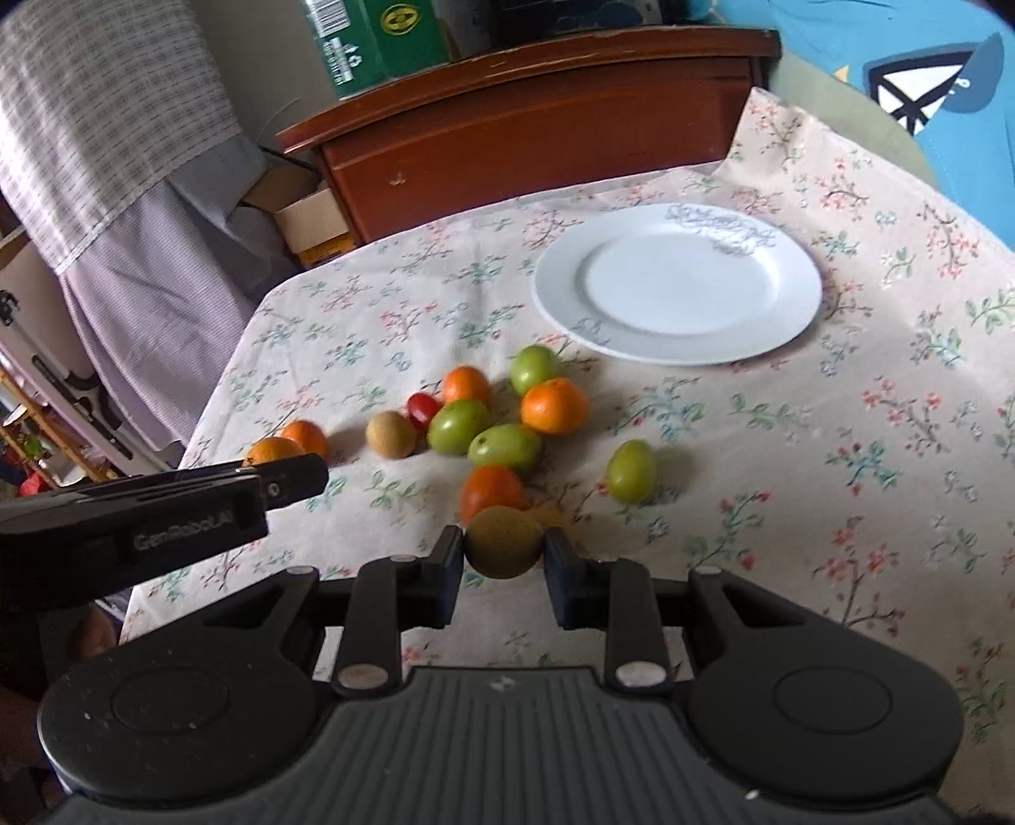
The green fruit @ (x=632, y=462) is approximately 2 cm in width.
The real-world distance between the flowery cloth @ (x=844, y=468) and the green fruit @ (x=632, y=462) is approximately 11 cm.
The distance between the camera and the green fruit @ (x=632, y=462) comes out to 20 cm.
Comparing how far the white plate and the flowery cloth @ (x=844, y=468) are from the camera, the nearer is the flowery cloth.
